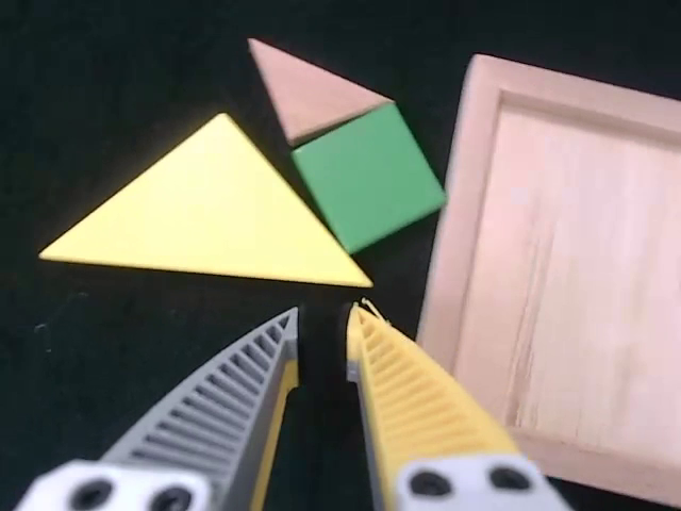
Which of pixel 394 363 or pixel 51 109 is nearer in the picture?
pixel 394 363

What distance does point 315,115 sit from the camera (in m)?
0.161

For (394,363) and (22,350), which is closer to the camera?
(394,363)

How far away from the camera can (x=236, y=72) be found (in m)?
0.166

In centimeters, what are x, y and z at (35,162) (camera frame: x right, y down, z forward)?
(-10.0, -3.1, 15.9)

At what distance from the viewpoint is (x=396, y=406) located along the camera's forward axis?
0.094 m

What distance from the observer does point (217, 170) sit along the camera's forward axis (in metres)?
0.158

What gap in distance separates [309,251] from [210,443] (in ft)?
0.264

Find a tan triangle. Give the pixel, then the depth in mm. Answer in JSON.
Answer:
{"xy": [309, 92], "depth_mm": 163}

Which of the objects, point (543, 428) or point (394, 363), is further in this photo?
point (543, 428)

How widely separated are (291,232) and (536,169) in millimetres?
86

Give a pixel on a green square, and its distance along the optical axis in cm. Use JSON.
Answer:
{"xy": [367, 177], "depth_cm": 15.4}

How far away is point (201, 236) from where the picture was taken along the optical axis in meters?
0.155

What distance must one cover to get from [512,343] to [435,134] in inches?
2.92

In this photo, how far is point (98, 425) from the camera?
5.83 inches

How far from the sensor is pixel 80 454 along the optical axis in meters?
0.147

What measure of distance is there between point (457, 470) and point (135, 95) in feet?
0.499

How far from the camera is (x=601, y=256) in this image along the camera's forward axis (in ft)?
0.529

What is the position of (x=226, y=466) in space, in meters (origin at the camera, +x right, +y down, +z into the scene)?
(-0.019, 0.034, 0.079)

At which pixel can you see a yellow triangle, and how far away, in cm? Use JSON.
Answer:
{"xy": [203, 213], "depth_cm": 15.6}
